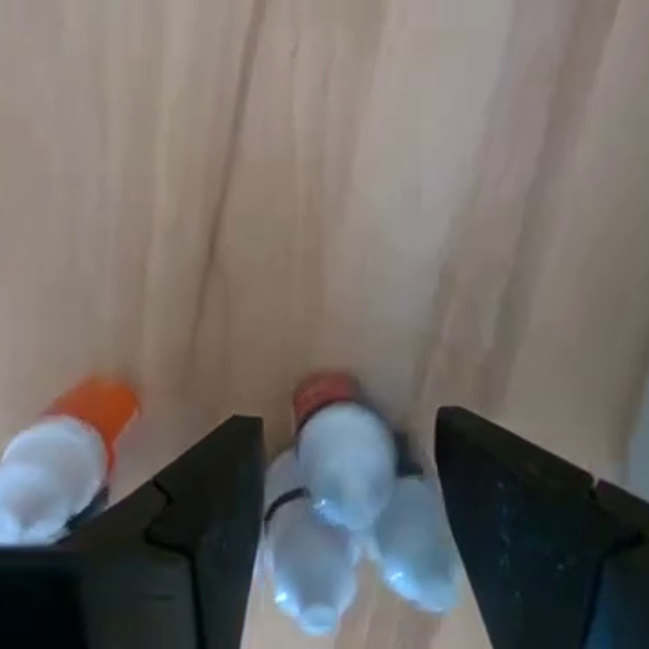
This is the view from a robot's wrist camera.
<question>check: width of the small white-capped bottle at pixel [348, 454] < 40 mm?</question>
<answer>Yes.</answer>
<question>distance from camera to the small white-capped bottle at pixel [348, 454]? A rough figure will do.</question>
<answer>11 cm.</answer>
